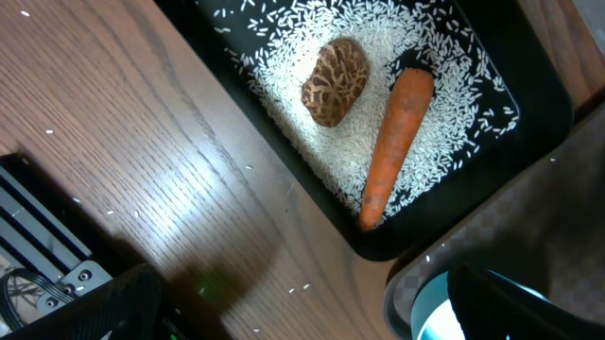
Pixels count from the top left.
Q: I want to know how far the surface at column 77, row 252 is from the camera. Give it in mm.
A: 252
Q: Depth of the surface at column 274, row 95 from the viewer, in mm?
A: 247
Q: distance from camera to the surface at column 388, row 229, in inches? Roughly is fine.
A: 11
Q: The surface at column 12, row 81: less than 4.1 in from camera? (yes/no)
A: No
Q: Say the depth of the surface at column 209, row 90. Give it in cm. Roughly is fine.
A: 25
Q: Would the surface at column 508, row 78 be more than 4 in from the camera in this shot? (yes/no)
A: Yes
